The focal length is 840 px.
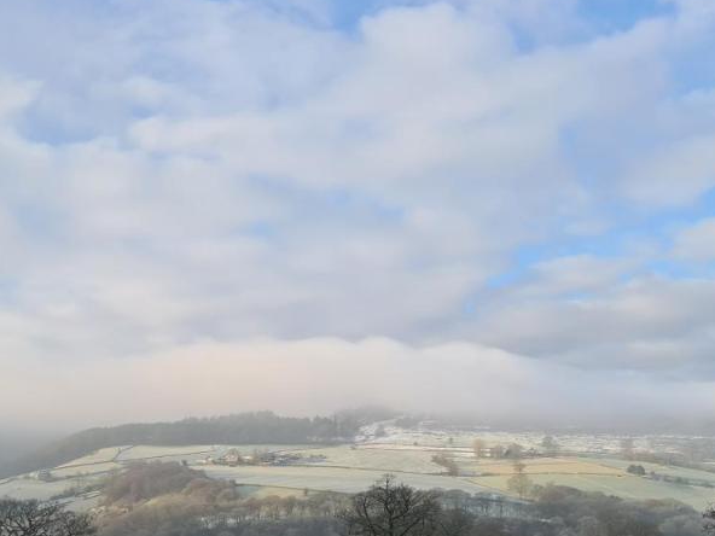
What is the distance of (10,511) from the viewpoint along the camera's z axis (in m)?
70.3

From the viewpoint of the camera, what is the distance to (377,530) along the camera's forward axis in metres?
64.3

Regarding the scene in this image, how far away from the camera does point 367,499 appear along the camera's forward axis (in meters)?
73.9

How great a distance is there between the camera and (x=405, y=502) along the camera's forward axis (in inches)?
2608

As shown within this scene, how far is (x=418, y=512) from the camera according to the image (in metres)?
67.2
